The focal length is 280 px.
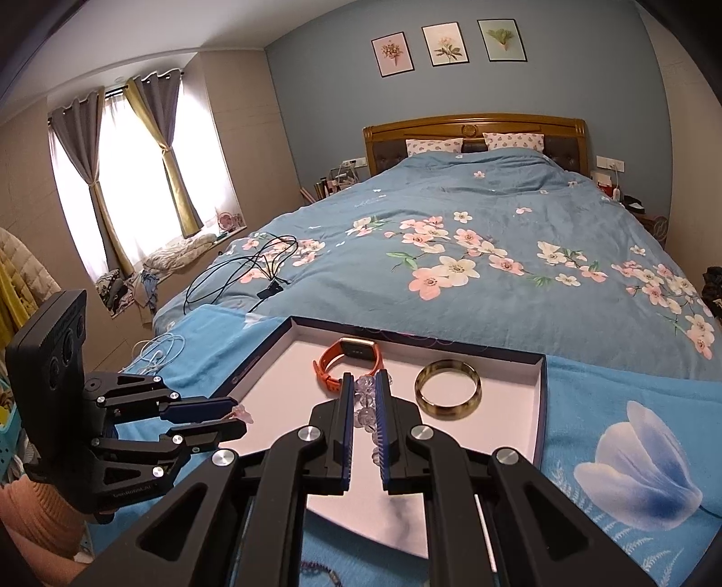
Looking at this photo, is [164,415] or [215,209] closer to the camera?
[164,415]

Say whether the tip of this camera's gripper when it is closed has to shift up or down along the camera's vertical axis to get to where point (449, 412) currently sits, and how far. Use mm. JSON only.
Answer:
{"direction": "down", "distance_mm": 48}

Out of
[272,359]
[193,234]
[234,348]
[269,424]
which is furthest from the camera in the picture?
[193,234]

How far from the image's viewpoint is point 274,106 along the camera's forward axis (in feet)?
7.18

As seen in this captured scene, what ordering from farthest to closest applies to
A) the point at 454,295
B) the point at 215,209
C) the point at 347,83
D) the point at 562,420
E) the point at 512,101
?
1. the point at 215,209
2. the point at 347,83
3. the point at 512,101
4. the point at 454,295
5. the point at 562,420

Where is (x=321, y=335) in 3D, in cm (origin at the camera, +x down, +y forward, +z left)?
(2.8, 33.6, 5.0)

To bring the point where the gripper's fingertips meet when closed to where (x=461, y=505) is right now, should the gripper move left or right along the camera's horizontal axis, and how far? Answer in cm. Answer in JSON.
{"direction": "right", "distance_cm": 2.2}

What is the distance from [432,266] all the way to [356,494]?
1.467 feet

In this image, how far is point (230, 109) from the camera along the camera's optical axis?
1.81 m

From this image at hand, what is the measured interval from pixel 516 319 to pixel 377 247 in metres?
0.35

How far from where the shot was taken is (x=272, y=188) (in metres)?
2.48

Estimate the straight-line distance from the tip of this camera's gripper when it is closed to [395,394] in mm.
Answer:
133

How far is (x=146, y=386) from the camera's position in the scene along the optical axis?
160mm

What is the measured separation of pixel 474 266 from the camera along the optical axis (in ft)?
1.73

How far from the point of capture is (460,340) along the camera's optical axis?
416 mm

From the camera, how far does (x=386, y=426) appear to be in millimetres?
83

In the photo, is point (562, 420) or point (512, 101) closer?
point (562, 420)

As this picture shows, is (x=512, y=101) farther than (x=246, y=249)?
Yes

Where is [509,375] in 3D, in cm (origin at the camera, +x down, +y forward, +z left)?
(5.9, 23.2, -13.9)

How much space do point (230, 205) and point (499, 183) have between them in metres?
2.23

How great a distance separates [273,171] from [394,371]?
2.78 m

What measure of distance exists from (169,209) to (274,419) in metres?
2.61

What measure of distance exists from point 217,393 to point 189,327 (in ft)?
0.87

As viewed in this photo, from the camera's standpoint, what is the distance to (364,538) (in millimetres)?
148

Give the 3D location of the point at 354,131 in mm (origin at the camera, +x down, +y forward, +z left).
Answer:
(-1634, 2119, 76)

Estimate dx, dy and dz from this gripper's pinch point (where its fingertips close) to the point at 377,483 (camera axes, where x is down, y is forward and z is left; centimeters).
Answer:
(9.5, 5.5, -1.1)

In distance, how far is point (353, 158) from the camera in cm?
229.4
